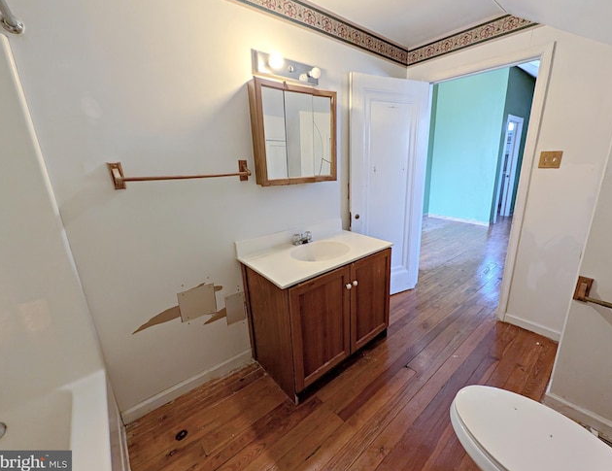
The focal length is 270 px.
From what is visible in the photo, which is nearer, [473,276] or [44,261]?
[44,261]

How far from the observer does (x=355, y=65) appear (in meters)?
2.05

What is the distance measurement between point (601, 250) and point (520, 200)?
2.92 ft

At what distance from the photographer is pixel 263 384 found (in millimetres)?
1708

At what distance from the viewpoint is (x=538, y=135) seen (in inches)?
73.2

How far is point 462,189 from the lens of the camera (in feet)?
18.0

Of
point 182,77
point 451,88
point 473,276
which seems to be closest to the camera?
point 182,77

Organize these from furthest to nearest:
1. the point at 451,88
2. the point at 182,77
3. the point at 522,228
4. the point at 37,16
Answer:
the point at 451,88
the point at 522,228
the point at 182,77
the point at 37,16

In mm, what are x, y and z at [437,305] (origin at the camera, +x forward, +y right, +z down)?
(2496, 1219, 650)

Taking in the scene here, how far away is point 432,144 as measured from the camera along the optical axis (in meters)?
5.77

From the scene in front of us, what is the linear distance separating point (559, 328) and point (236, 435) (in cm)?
232

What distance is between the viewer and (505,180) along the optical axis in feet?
18.6

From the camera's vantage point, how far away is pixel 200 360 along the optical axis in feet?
5.52

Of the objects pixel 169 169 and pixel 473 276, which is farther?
pixel 473 276

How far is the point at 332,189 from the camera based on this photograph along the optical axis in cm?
213

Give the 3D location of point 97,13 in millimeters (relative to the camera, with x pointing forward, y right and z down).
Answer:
(1115, -859, -917)

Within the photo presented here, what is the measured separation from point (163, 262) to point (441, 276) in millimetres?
2861

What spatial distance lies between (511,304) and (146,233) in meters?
2.68

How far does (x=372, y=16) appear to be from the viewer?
6.12 ft

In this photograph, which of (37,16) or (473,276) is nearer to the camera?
(37,16)

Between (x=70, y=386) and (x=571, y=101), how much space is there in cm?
314

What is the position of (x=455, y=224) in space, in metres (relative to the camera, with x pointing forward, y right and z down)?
(5.30, 2.93, -0.21)

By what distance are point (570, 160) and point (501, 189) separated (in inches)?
182
